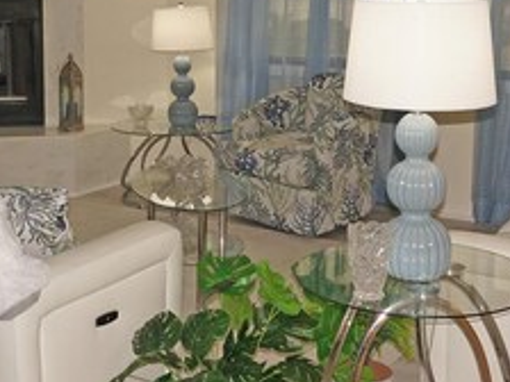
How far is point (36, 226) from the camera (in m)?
3.148
